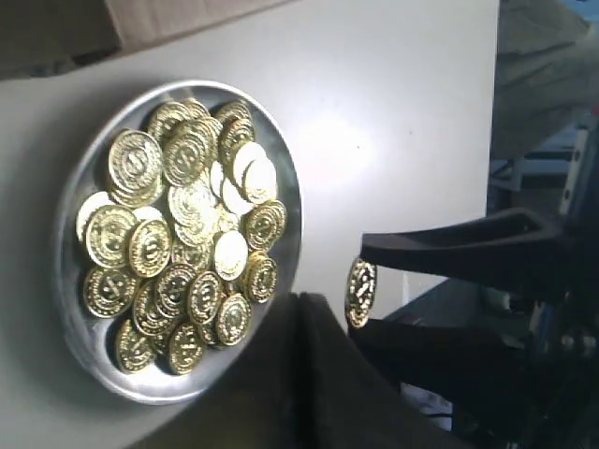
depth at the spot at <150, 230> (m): 0.268
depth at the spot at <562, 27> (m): 1.060
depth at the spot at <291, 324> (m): 0.097
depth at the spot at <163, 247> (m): 0.277
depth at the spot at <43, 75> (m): 0.168
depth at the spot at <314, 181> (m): 0.414
